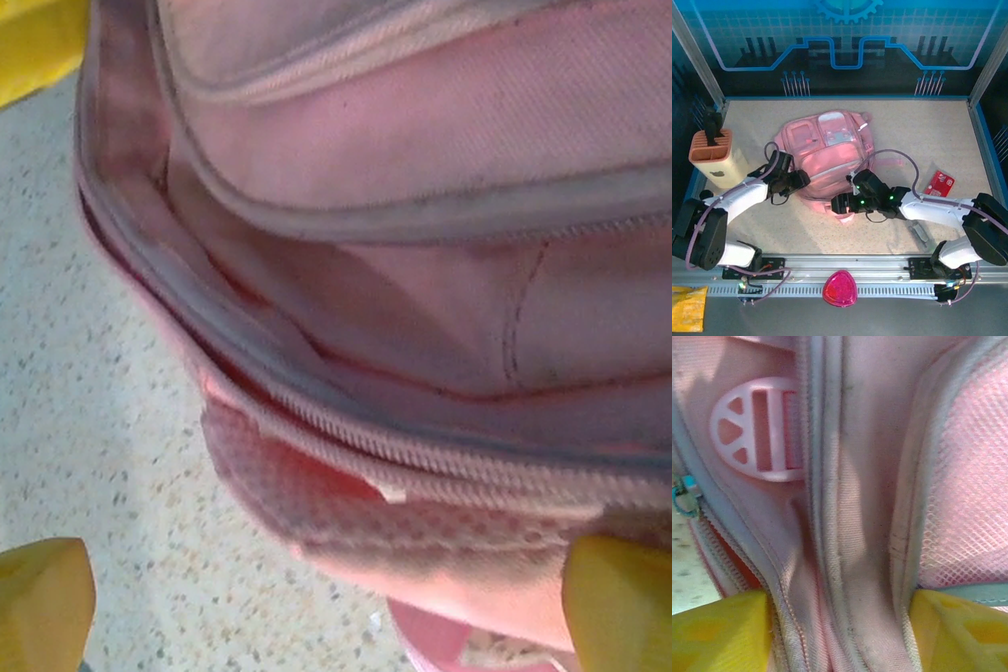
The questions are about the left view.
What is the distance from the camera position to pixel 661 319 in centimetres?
8.9

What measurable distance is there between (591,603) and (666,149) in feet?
0.203

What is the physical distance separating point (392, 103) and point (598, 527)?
2.98 inches

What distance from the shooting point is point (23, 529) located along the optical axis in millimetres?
271

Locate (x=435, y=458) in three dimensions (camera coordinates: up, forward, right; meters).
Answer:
(-0.017, 0.089, 0.014)

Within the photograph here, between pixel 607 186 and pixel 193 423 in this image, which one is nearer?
pixel 607 186

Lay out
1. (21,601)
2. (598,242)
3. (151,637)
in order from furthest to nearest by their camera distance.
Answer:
(151,637) → (598,242) → (21,601)

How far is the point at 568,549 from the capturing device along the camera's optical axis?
0.091 meters

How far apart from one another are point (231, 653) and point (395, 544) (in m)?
0.132

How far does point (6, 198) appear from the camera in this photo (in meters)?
0.295

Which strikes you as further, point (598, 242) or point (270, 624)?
point (270, 624)

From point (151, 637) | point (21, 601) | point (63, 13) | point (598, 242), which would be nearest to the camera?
point (21, 601)

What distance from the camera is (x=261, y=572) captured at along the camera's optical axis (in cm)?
19.7

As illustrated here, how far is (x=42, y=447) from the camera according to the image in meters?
0.267

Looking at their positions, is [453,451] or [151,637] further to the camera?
[151,637]

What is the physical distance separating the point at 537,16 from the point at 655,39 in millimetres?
17

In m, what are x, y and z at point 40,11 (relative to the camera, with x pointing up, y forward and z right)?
(0.100, 0.188, -0.091)

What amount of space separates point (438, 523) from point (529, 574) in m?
0.015

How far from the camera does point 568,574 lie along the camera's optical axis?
0.301 feet

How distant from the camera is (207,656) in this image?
20.7 centimetres

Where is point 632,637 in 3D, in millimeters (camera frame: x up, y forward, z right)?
(-36, 75, 35)

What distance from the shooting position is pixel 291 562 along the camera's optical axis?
0.625 ft
